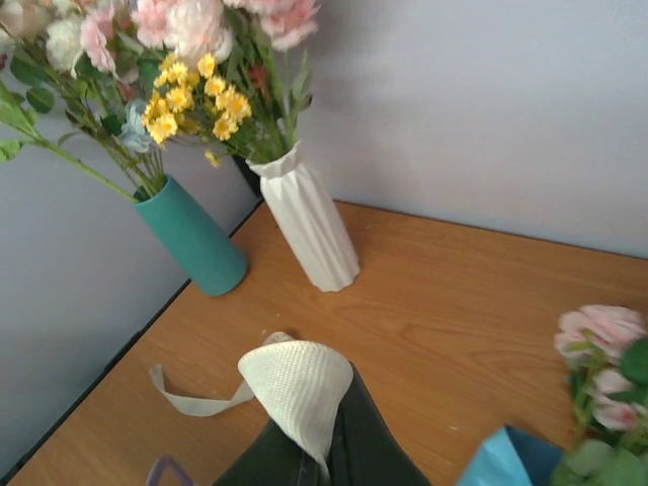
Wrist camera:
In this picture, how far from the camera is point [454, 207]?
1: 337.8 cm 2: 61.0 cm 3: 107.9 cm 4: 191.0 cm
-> 2
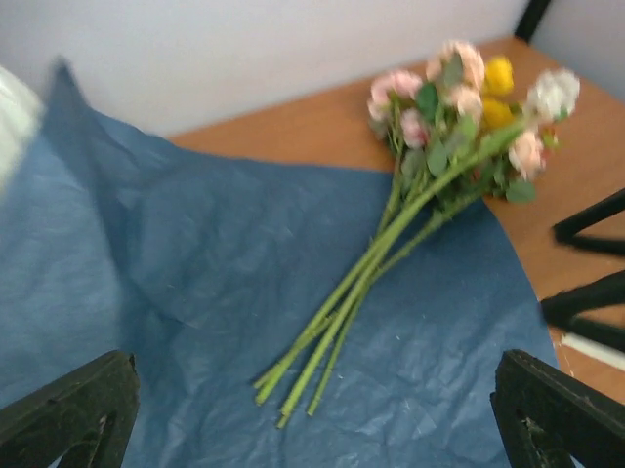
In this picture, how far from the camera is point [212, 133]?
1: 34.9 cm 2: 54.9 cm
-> 2
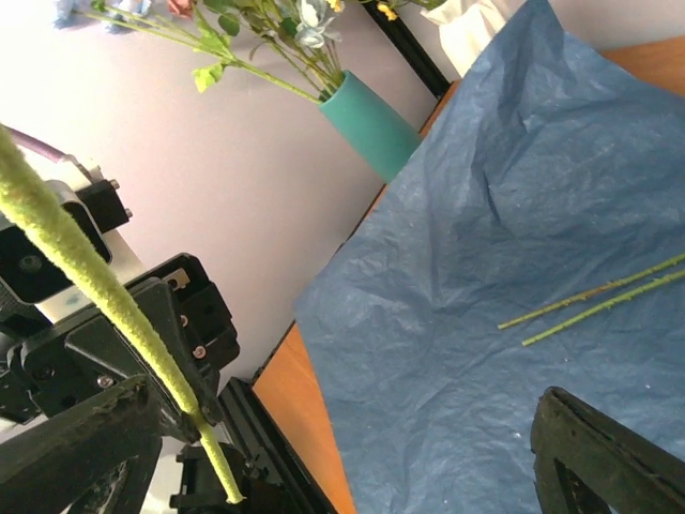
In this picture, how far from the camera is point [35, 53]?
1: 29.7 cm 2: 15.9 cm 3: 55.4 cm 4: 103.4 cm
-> 3
